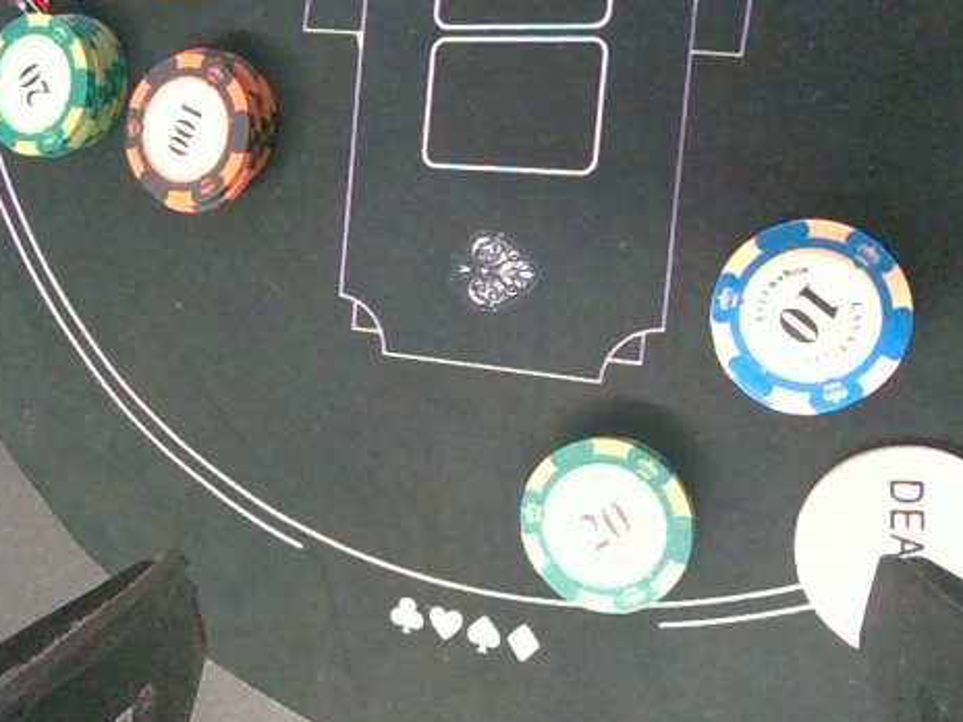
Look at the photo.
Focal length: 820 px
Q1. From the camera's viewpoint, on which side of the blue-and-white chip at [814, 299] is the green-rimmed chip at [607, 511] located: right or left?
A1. left

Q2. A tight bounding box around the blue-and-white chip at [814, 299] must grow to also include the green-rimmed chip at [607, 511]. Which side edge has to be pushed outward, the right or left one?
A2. left

